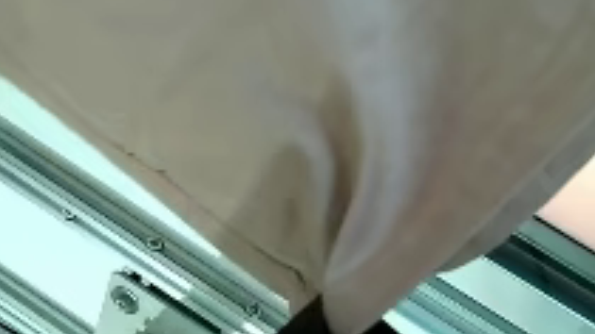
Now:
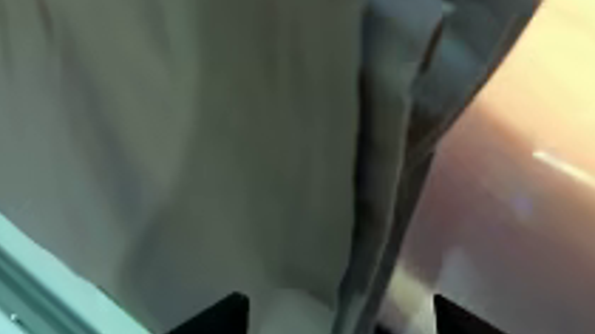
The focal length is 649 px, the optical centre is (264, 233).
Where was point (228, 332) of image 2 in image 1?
on the gripper
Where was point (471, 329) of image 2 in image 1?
on the gripper
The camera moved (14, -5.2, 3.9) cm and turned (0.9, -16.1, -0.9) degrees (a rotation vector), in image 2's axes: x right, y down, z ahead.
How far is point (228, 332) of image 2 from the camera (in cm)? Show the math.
In image 1: it moves with the camera, so can't triangulate
Depth by eye ≈ 14.7 cm
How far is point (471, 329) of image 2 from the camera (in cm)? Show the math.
In image 1: it moves with the camera, so can't triangulate
Depth by eye ≈ 14.1 cm
